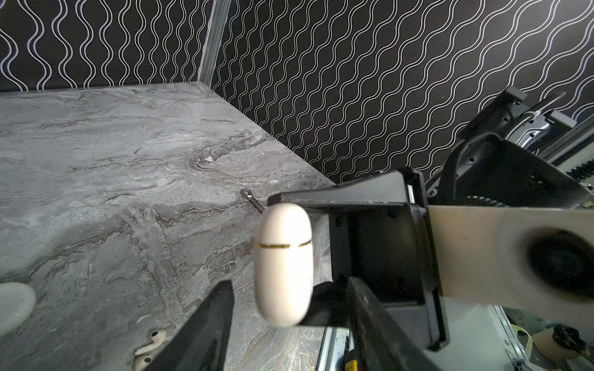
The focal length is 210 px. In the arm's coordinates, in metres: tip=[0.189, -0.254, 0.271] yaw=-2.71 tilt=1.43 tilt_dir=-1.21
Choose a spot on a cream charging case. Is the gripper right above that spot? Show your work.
Cream charging case: at (282, 263)
Where the gripper would land: (290, 293)
Error right in the picture ~ -0.011 m
Error up in the picture ~ 0.002 m
Picture right, in the arm's axes = (cos(yaw), sin(yaw)) = (cos(-2.71), sin(-2.71)) = (-0.908, -0.418)
Picture up, in the arm's axes = (-sin(yaw), cos(yaw)) = (0.418, -0.908)
Move = error right * picture right + error up * picture up = -0.011 * (-0.908, -0.418) + 0.002 * (0.418, -0.908) = (0.011, 0.003) m
Goal = tip + move = (0.189, -0.254) + (0.011, 0.003) = (0.200, -0.251) m
Distance to move = sqrt(0.011**2 + 0.003**2) = 0.011 m
Lined up (within 0.02 m)? 0.011 < 0.02, so yes
